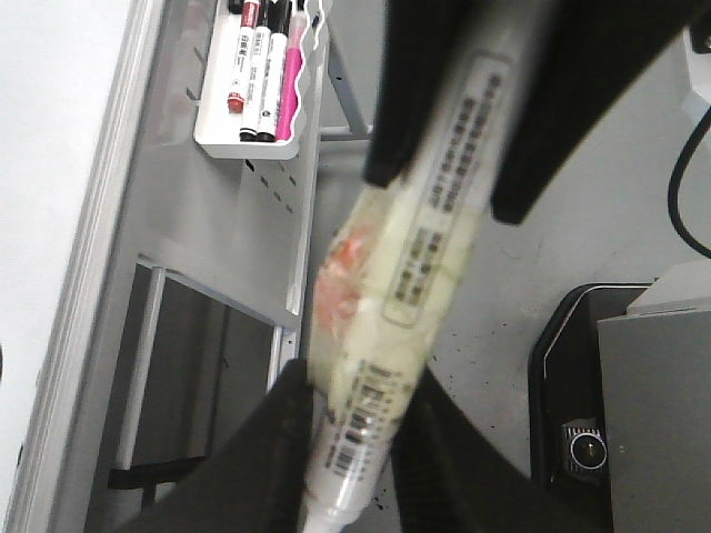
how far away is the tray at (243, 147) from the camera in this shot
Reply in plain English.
The z-distance from the camera to the tray at (243, 147) is 17.6 in.
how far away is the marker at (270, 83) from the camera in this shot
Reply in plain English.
The z-distance from the camera to the marker at (270, 83) is 18.4 in.
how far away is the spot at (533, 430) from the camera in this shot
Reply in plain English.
The z-distance from the camera to the spot at (533, 430) is 36.4 in.
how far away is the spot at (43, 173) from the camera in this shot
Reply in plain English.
The z-distance from the camera to the spot at (43, 173) is 10.7 in.
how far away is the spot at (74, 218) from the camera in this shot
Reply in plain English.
The z-distance from the camera to the spot at (74, 218) is 11.0 in.
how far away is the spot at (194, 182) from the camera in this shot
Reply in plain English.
The z-distance from the camera to the spot at (194, 182) is 17.6 in.
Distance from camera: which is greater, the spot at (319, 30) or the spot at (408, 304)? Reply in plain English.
In terms of distance to the camera, between the spot at (319, 30) and the spot at (408, 304) the larger belongs to the spot at (319, 30).
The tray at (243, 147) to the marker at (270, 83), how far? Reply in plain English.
The direct distance between the tray at (243, 147) and the marker at (270, 83) works out to 2.5 in.
